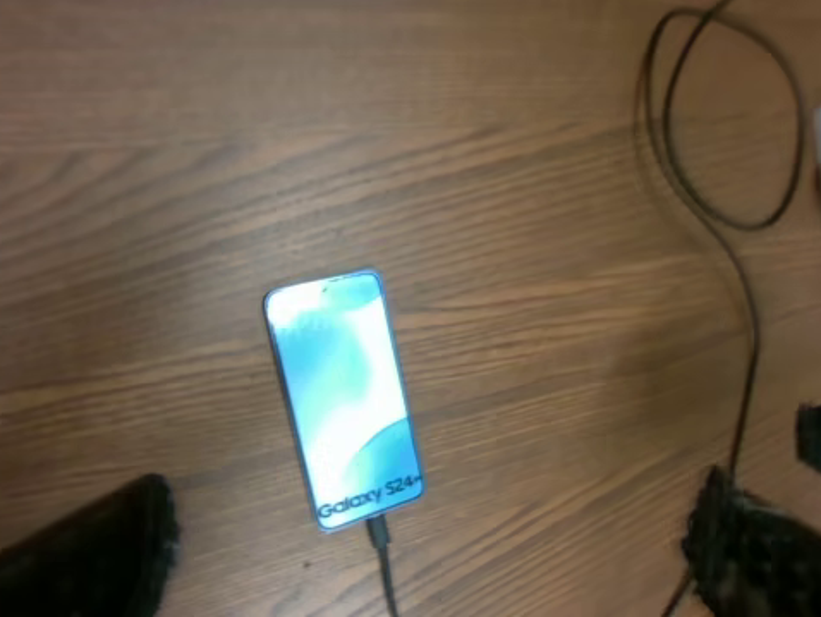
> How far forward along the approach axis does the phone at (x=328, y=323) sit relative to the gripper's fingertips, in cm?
24.4 centimetres.
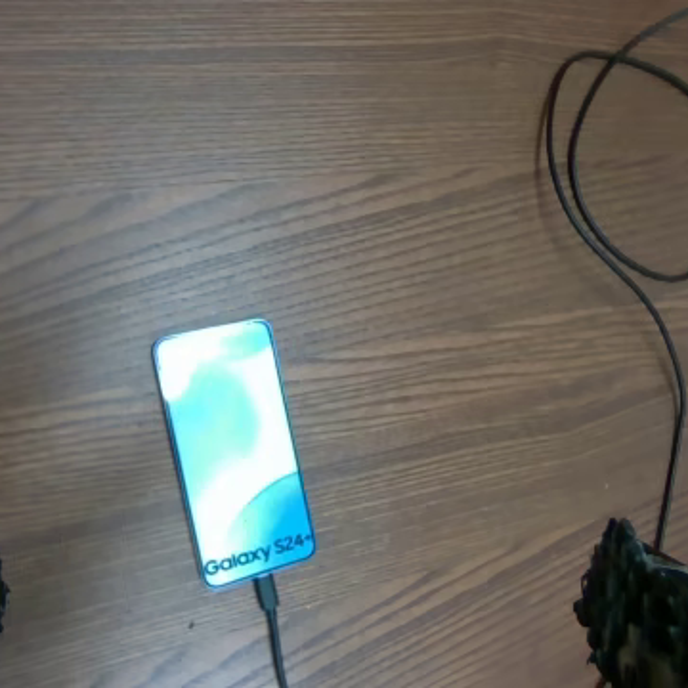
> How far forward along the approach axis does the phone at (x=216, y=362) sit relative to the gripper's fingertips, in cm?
27.4 centimetres.
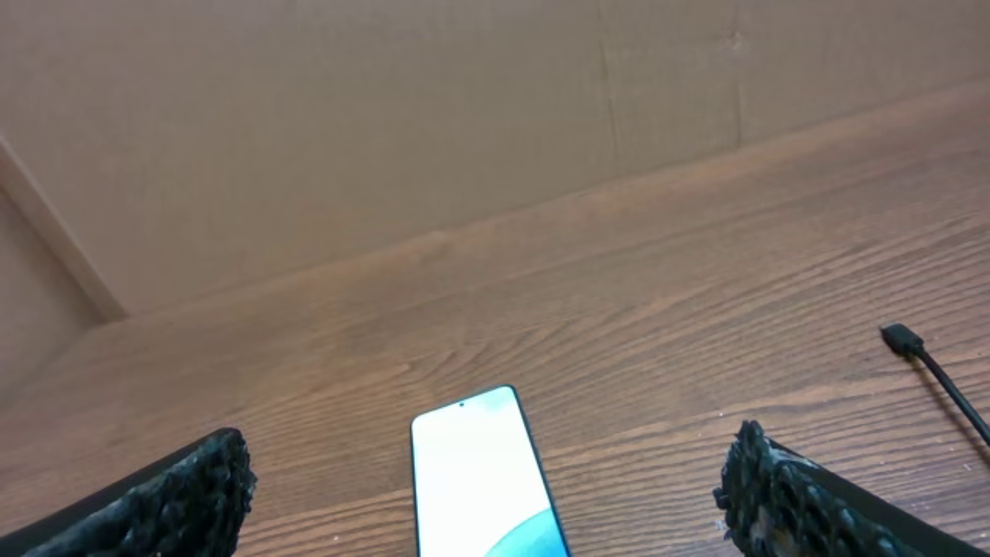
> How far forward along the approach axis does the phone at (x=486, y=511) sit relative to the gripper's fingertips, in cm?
11.4 centimetres.
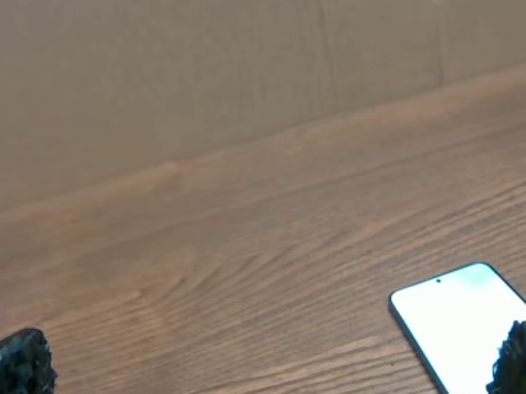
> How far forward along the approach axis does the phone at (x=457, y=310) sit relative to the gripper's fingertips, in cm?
16.2 centimetres.
